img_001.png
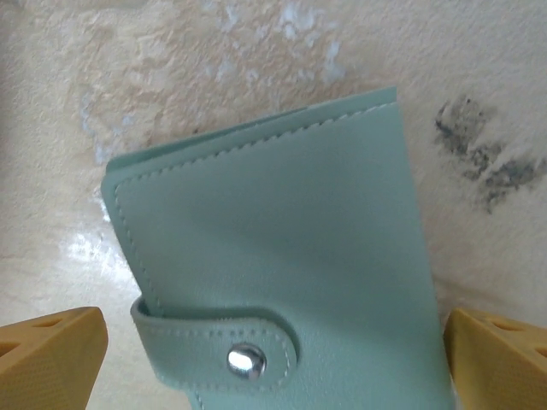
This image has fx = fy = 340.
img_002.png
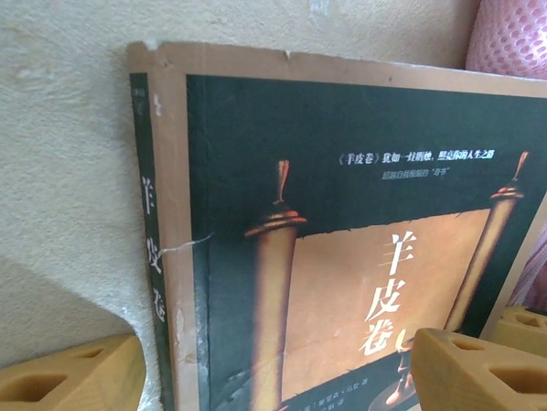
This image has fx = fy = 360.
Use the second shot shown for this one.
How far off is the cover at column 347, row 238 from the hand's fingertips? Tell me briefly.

Looks like 0.036 m.

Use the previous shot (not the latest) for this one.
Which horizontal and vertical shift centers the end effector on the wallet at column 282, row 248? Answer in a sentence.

The offset is 0.002 m to the right and 0.030 m up.

